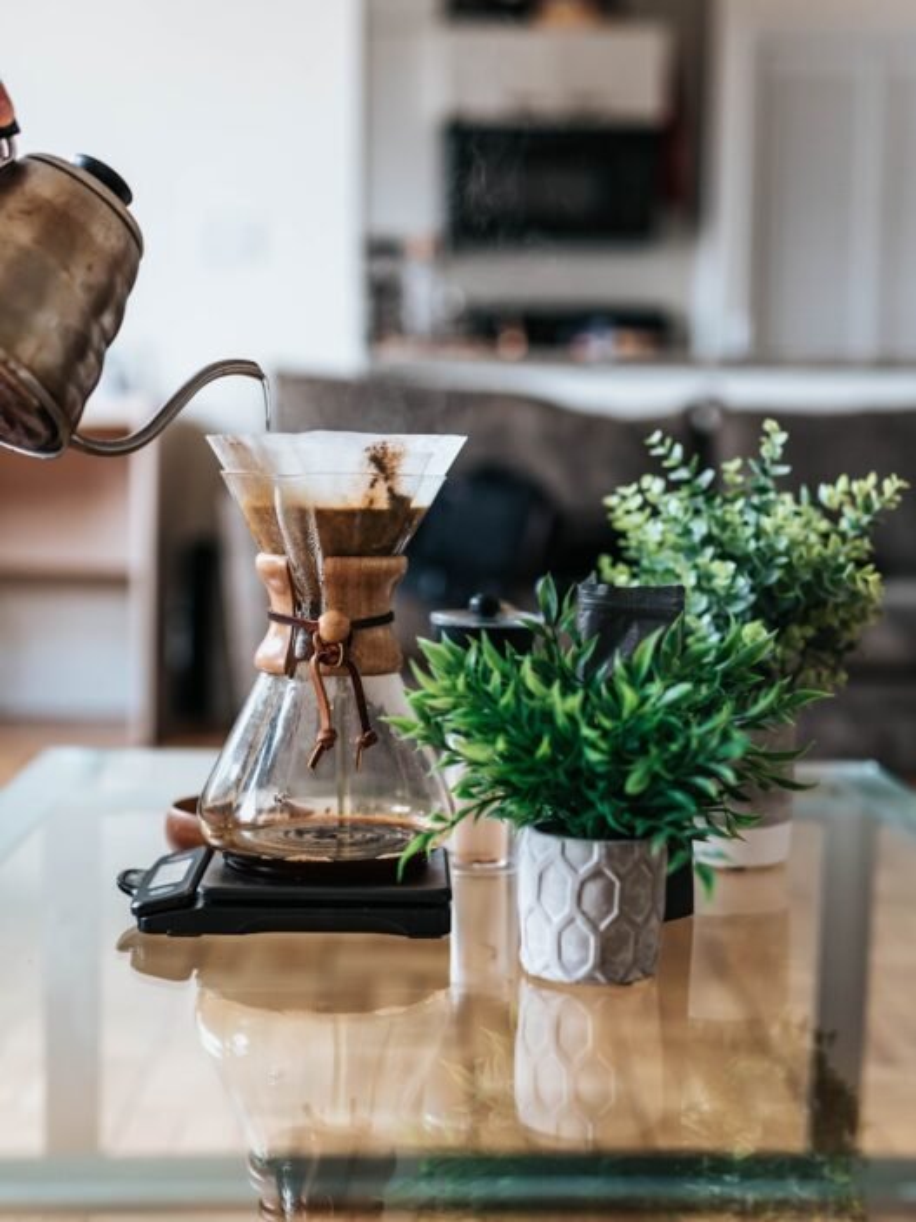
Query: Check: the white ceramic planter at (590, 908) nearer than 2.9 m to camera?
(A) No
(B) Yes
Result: B
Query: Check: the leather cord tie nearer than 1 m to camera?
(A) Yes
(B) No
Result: B
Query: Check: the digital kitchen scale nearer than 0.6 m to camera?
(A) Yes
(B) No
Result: B
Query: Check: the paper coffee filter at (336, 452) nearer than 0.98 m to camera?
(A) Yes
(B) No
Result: B
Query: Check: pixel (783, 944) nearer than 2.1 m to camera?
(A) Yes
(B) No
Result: A
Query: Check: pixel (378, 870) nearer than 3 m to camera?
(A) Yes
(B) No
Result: A
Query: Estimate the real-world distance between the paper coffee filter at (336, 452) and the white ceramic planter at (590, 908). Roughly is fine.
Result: 0.3 m
